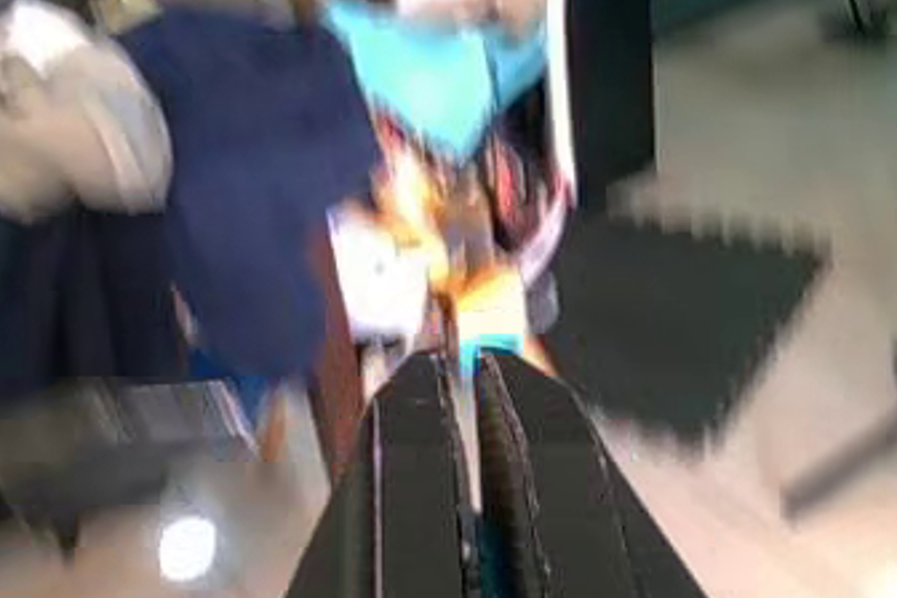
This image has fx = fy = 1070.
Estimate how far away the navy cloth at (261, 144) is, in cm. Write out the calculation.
Physical size ≈ 26.8 cm
Edges: (234, 15), (309, 368)
Size in pixels = sqrt((309 - 234)^2 + (368 - 15)^2) = 361 px
Depth = focal length * physical size / size in pixels = 1070 * 26.8 / 361 = 79.4 cm
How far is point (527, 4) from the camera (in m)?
1.030
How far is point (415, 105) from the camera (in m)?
0.973
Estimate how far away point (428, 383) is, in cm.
10.1
